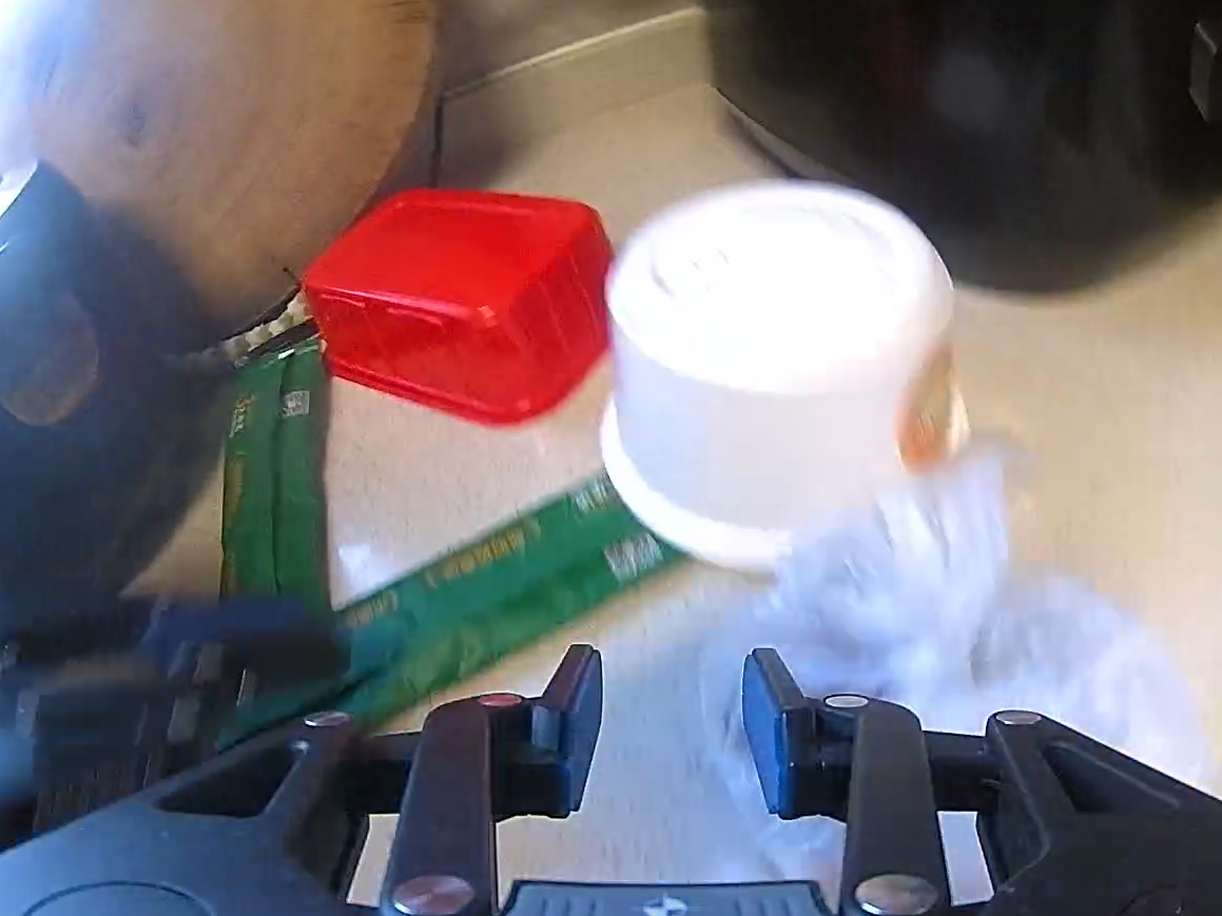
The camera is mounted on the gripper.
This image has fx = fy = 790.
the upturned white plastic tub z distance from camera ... 224 millimetres.
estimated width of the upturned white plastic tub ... 100 millimetres.
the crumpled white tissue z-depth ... 204 millimetres.
